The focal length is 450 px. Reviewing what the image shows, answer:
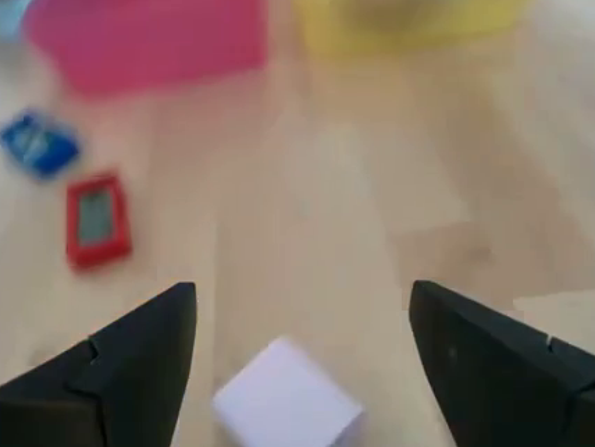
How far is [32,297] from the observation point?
0.239 metres

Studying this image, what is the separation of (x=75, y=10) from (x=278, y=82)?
0.204 m

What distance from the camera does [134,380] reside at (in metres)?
0.068

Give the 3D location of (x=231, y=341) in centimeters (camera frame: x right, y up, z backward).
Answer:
(-3.2, -5.6, -21.2)

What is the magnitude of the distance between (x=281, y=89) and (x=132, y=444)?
0.994 ft

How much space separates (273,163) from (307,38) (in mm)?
130

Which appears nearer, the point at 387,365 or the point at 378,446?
the point at 378,446

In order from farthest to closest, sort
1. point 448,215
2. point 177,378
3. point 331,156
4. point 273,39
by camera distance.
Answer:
point 273,39
point 331,156
point 448,215
point 177,378

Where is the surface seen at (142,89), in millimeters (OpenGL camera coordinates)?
(-127, 109, -360)

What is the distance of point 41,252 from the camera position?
0.848 ft

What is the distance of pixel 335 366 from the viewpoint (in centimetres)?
20.1

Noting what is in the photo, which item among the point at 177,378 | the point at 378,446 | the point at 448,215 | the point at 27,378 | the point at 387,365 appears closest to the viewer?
the point at 27,378

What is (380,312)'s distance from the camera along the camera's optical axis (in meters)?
0.215

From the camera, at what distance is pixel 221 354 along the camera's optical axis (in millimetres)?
208

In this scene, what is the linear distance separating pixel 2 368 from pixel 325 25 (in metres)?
0.307

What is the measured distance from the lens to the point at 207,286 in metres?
0.233

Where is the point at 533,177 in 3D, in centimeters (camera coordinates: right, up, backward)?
(13.1, 2.6, -26.0)

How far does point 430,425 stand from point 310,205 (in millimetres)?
129

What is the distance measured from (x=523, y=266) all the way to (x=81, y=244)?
0.233m

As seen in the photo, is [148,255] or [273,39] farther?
[273,39]

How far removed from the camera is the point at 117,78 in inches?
13.96

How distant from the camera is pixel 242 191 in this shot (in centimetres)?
27.5

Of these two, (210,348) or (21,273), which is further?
(21,273)
